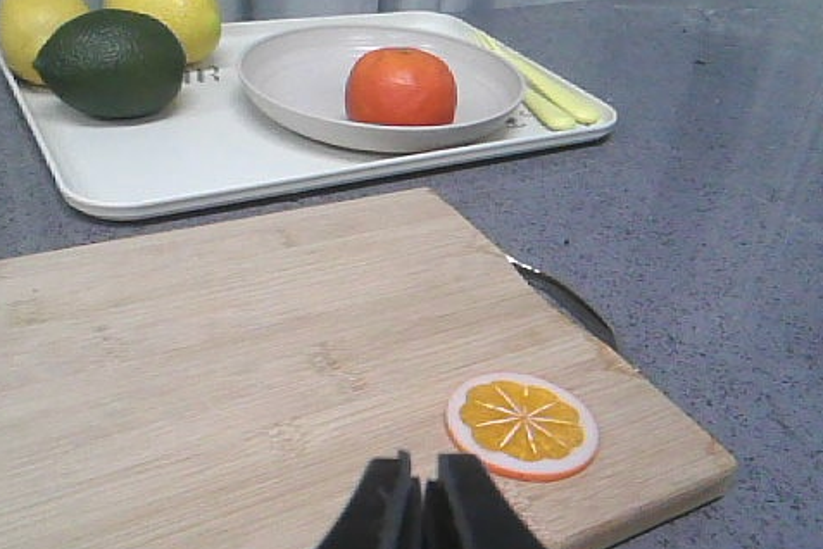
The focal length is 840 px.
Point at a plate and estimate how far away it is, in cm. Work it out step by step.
Position in the image: (292, 73)
Edges: (239, 76), (518, 101)
Span in pixels = sqrt((518 - 239)^2 + (101 - 76)^2) = 280 px
Real span: about 19.2 cm
Distance from the camera = focal length * real span / span in pixels = 840 * 19.2 / 280 = 57.6 cm
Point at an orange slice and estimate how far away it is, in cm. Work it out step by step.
Position in the image: (527, 427)
Edges: (446, 411), (598, 441)
Span in pixels = sqrt((598 - 446)^2 + (441 - 411)^2) = 155 px
Real span: about 5.8 cm
Distance from the camera = focal length * real span / span in pixels = 840 * 5.8 / 155 = 31.4 cm
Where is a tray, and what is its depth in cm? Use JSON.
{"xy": [211, 154], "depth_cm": 51.9}
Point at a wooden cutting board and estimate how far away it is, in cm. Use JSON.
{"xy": [123, 430], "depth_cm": 30.3}
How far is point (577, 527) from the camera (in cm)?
28.8
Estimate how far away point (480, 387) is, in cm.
33.5
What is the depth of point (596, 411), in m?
0.335
